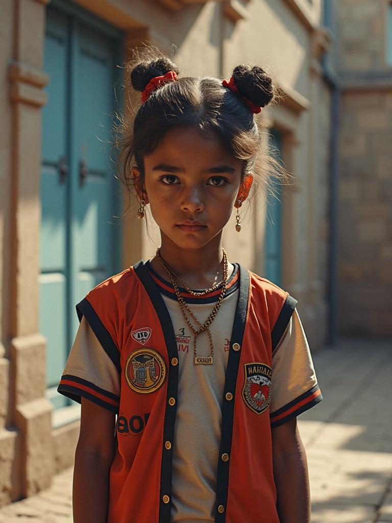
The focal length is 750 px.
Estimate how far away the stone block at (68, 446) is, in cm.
406.2
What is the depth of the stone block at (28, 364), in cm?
367.0
